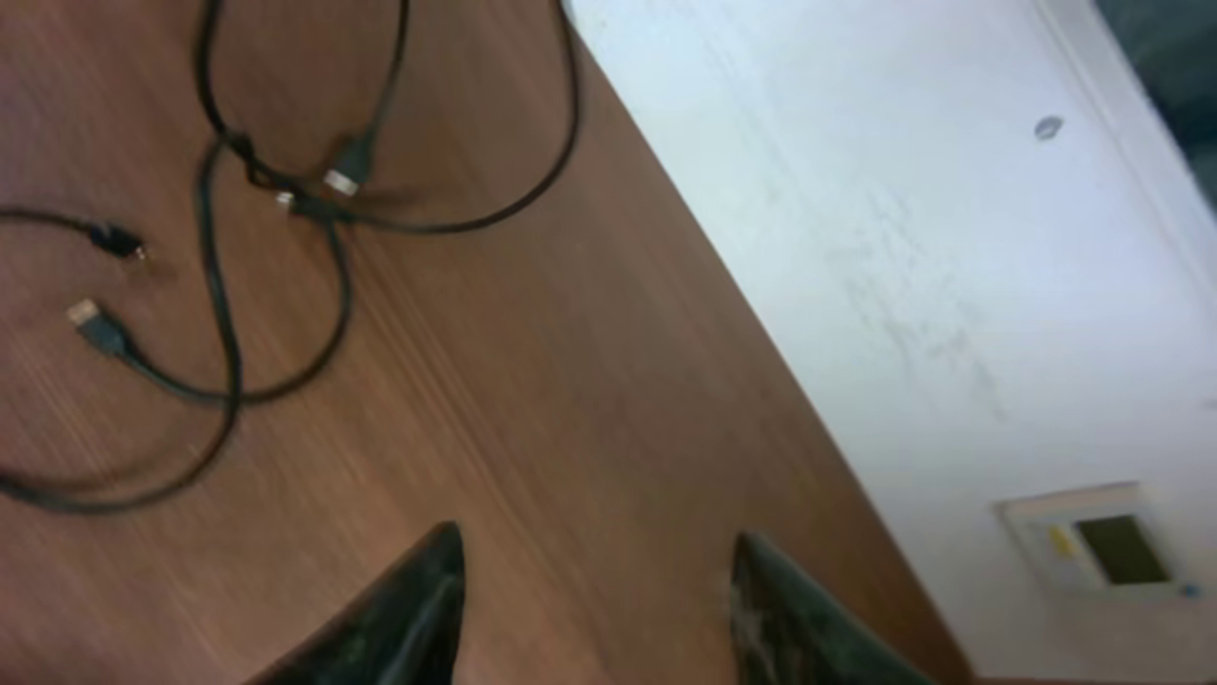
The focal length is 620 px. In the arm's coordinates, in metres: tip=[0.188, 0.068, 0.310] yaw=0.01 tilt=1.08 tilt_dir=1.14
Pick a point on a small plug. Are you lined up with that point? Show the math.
Small plug: at (99, 326)
Where the gripper would land if it went straight down: (213, 636)
Gap right in the picture ≈ -0.097 m
Gap up in the picture ≈ 0.149 m
Picture right, in the arm's axes = (cos(yaw), sin(yaw)) = (cos(0.01), sin(0.01)) = (1.000, 0.010)
Picture up, in the arm's axes = (-sin(yaw), cos(yaw)) = (-0.010, 1.000)
Move = gap right * picture right + gap up * picture up = -0.097 * (1.000, 0.010) + 0.149 * (-0.010, 1.000) = (-0.098, 0.148) m
New position = tip + move = (0.188, 0.068) + (-0.098, 0.148) = (0.090, 0.216) m
Length of the move = sqrt((-0.098)^2 + 0.148^2) = 0.178 m
Lined up (within 0.02 m)? 0.178 >= 0.02, so no
